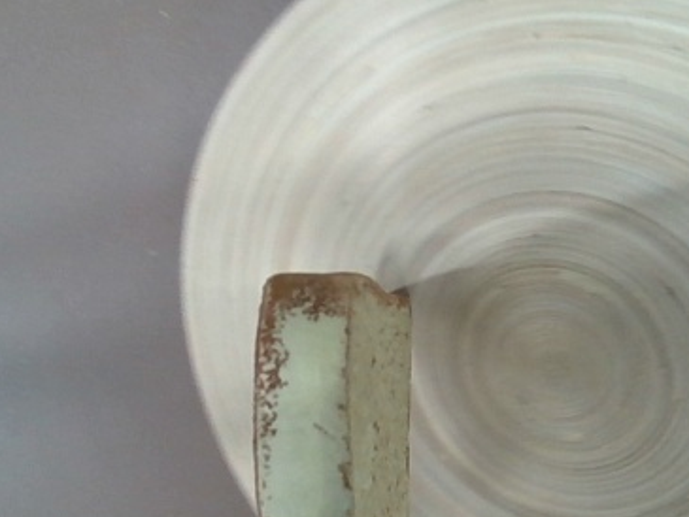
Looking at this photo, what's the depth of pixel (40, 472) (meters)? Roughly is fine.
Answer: 0.44m
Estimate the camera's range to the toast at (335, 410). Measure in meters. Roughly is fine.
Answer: 0.14m
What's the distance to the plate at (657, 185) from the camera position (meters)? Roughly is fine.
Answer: 0.21m
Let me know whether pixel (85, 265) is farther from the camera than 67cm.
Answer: no
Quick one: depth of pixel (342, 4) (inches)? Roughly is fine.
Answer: 9in
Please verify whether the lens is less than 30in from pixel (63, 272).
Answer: yes
